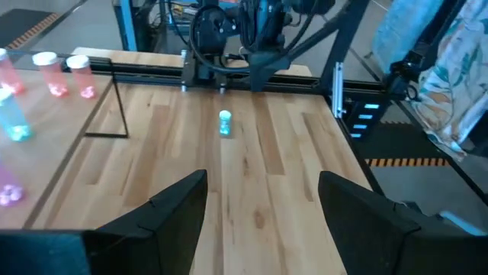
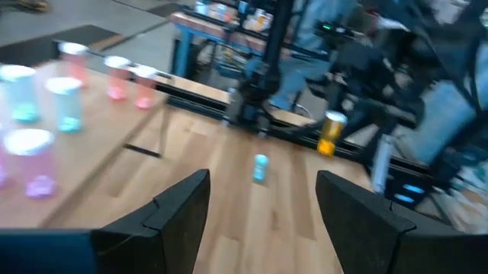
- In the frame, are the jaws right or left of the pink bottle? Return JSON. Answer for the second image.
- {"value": "right"}
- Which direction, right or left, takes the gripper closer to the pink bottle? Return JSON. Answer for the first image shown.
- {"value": "left"}
